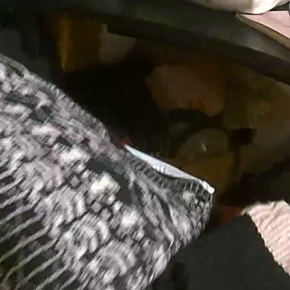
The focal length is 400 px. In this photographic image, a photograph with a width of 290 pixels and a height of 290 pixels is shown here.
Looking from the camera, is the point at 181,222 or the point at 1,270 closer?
the point at 1,270

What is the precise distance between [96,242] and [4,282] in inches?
1.66

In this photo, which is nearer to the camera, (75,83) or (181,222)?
(181,222)

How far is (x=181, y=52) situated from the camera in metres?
0.855

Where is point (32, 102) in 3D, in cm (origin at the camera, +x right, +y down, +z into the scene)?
(-6.7, -2.7, 24.0)

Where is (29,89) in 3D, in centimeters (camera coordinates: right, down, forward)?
(-7.5, -3.9, 26.3)

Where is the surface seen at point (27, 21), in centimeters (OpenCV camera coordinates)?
(-16.1, -18.6, 56.1)

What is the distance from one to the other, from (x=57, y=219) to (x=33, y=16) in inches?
19.02

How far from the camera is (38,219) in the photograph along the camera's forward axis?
5.95 inches

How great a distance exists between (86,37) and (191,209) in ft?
2.033

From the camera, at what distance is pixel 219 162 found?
814 mm

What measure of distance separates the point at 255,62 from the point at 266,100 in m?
0.488

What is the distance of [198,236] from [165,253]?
0.057 m

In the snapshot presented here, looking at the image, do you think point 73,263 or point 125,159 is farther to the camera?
point 125,159

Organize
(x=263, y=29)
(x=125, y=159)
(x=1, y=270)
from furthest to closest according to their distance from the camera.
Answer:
1. (x=263, y=29)
2. (x=125, y=159)
3. (x=1, y=270)

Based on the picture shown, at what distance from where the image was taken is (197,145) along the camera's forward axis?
77.6 centimetres

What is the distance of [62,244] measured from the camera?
0.148 m

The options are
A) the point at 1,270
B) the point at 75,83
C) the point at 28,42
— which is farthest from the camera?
the point at 75,83

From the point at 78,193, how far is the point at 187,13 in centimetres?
34.0

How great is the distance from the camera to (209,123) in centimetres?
81.3

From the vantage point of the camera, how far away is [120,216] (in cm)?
17.8

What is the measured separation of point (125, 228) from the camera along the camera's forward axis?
17.4cm

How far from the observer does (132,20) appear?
0.450 m
